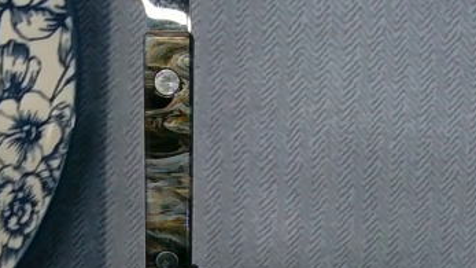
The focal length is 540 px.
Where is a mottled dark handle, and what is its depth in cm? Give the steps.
Location: (166, 50)
Endpoints: (146, 153), (191, 153)
Size in pixels = 191 − 146 = 45 px
Real size ≈ 1.1 cm
Depth = focal length × real size ÷ size in pixels = 540 × 1.1 ÷ 45 = 13.2 cm
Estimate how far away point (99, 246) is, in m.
0.191
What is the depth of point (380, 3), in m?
0.190
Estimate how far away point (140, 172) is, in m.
0.188
